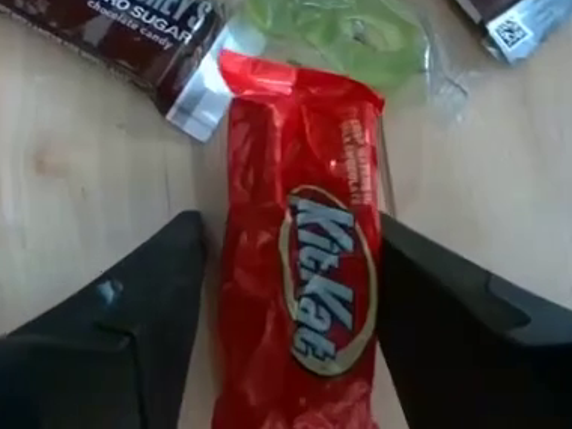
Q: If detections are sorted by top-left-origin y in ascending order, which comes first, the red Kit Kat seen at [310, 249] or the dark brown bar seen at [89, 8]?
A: the dark brown bar
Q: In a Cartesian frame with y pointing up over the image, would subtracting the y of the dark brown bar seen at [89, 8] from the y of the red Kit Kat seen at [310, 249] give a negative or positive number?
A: negative
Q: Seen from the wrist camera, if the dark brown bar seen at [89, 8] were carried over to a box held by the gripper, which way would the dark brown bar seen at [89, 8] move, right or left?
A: right
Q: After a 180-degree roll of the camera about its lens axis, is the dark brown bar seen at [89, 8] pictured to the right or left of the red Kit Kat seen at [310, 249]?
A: right
